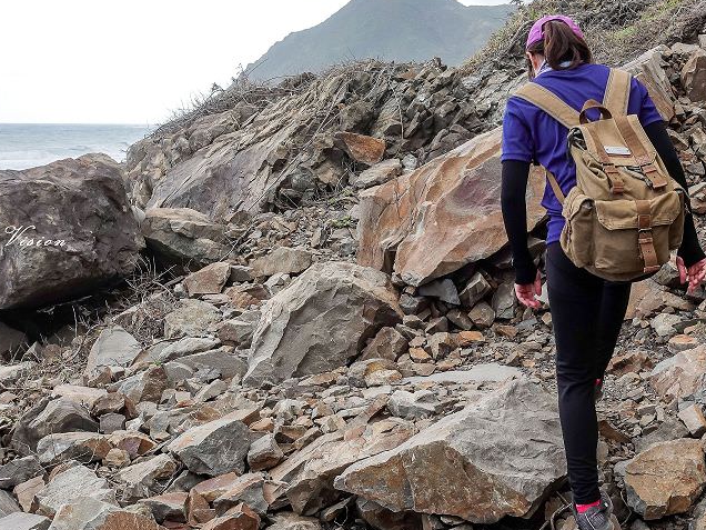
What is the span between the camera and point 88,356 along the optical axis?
6.25 m

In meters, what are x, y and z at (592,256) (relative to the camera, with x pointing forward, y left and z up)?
(2.34, -0.76, 0.03)

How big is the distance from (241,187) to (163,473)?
226 inches

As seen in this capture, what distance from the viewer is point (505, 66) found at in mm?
9584

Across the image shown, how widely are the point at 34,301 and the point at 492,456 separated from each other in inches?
208

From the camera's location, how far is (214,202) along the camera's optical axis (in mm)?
9176

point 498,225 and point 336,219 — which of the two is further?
point 336,219

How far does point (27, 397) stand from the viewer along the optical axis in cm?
527

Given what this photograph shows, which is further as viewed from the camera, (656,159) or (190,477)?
(190,477)

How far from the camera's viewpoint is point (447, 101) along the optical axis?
8.51 m

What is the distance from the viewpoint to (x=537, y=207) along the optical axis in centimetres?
509

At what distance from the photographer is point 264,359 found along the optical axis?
4790mm

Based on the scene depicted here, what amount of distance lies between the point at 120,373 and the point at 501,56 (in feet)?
22.1

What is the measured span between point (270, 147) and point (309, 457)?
6.25 m

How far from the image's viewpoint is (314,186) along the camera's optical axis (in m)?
8.36

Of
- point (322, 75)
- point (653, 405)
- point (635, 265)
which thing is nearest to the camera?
point (635, 265)

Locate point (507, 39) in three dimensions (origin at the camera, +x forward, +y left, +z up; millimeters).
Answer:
(10650, -2223, 3235)

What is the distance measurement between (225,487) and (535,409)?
1.38 metres

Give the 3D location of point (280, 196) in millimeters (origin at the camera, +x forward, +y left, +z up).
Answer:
(8419, 785, 757)

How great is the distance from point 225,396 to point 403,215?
7.09ft

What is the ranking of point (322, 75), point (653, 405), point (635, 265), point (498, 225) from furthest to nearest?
1. point (322, 75)
2. point (498, 225)
3. point (653, 405)
4. point (635, 265)

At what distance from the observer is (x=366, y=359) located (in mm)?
4746
